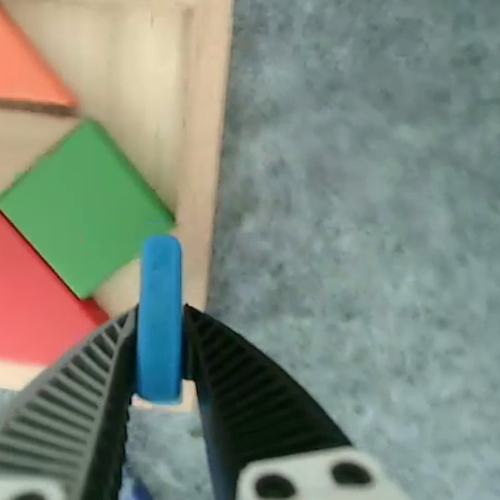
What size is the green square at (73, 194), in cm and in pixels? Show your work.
Actual size ≈ 3.5 cm
Endpoints: (43, 158), (127, 261)
Apparent size = sqrt((127 - 43)^2 + (261 - 158)^2) = 133 px
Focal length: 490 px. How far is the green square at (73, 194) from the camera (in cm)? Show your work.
Depth = focal length * actual size / apparent size = 490 * 3.5 / 133 = 12.9 cm
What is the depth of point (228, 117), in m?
0.13
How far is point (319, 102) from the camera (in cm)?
12.8
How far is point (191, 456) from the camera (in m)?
0.16
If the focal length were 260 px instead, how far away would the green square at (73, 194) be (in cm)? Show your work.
Depth = focal length * actual size / apparent size = 260 * 3.5 / 133 = 6.8 cm
